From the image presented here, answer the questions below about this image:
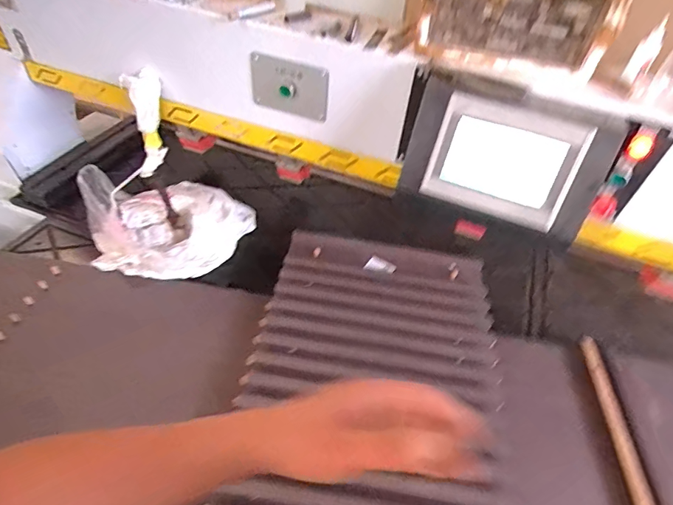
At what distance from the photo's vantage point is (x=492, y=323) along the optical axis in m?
0.834

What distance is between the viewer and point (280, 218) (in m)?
1.051

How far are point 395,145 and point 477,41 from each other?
208 millimetres

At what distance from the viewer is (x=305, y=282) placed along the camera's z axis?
33.37 inches

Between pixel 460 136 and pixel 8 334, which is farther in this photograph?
pixel 8 334

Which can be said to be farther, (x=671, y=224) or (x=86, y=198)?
(x=86, y=198)

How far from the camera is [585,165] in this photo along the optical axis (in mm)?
587

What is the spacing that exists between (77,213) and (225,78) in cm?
48.1

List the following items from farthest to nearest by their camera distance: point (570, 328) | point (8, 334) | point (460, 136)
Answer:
point (570, 328), point (8, 334), point (460, 136)

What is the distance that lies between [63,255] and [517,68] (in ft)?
3.162

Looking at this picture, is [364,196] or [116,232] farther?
[364,196]

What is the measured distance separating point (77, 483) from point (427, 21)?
0.706 meters

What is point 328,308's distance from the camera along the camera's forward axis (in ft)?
2.683

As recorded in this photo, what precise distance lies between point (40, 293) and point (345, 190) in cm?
69.5

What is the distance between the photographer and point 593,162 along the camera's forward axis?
0.586 m

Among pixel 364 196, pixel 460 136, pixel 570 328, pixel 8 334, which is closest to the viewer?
pixel 460 136

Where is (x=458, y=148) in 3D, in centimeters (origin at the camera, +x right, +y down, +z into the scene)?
(18.4, -15.8, 63.0)

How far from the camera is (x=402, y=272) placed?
914 mm

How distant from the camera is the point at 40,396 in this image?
707 millimetres

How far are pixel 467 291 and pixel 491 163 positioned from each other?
1.119 feet

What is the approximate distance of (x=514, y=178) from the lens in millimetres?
626

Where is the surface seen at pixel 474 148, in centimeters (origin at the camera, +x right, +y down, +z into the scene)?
(20.7, -15.7, 62.6)

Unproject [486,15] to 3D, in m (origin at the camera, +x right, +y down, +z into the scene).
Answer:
(0.221, -0.348, 0.614)
